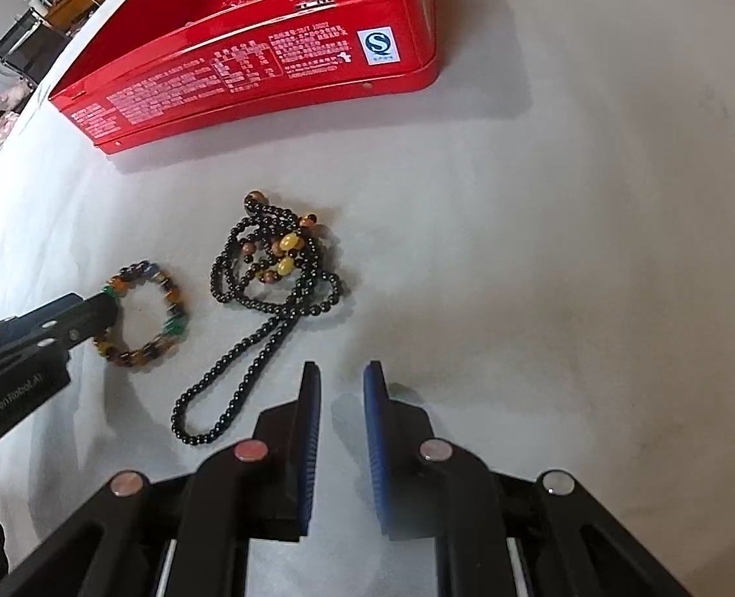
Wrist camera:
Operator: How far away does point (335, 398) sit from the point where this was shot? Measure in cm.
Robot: 13.7
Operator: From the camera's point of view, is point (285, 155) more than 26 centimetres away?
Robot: Nope.
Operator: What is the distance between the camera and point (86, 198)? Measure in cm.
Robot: 22.8
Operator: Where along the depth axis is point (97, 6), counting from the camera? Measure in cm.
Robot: 151.3
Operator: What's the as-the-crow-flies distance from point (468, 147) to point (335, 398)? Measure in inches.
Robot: 4.5
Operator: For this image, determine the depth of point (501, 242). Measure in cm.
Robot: 14.1
